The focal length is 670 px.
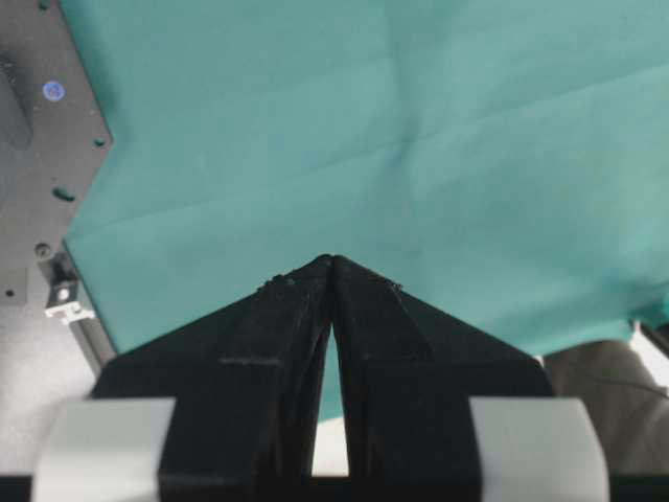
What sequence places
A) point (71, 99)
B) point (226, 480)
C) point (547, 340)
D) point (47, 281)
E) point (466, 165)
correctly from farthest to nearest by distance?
1. point (547, 340)
2. point (466, 165)
3. point (47, 281)
4. point (71, 99)
5. point (226, 480)

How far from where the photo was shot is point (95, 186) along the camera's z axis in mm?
421

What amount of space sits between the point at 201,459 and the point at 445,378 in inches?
1.34

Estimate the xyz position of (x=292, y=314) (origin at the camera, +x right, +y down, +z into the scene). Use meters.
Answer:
(-0.006, 0.012, 0.116)

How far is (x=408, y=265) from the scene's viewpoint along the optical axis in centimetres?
51.6

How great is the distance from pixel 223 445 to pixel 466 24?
1.339 feet

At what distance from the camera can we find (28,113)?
1.243ft

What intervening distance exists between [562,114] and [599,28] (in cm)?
6.3

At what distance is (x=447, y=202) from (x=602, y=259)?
6.33 inches

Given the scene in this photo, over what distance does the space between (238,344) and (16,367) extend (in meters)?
0.422

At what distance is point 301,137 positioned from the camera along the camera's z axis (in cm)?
44.2

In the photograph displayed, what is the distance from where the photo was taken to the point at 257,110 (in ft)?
1.392

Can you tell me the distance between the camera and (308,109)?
0.433 m

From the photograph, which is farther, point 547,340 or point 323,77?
point 547,340

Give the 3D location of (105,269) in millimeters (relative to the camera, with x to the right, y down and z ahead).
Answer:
(-149, 16, 451)

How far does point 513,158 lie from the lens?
49.5cm

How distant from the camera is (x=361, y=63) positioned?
427mm

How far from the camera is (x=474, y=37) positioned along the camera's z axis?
0.440 metres

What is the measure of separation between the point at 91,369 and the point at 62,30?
0.240 meters

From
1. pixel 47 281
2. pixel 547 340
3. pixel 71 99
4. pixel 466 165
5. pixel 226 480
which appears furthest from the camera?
pixel 547 340

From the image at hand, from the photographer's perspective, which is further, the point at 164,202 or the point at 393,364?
the point at 164,202

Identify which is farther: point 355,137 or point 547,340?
point 547,340

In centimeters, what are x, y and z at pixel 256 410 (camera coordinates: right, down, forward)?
(-0.9, 2.1, 8.7)
